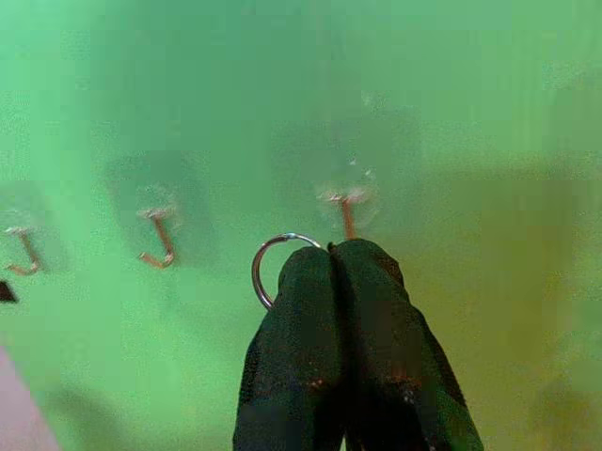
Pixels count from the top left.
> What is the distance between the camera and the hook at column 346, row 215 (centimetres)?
about 12.6 cm
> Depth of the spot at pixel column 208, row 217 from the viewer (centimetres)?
about 14.7 cm
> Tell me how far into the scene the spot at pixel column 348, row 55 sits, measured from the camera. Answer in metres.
about 0.105 m
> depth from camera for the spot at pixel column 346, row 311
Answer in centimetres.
about 7.3 cm
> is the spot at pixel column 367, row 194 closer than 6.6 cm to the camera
nope
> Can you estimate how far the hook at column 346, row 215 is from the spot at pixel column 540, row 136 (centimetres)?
about 5.8 cm
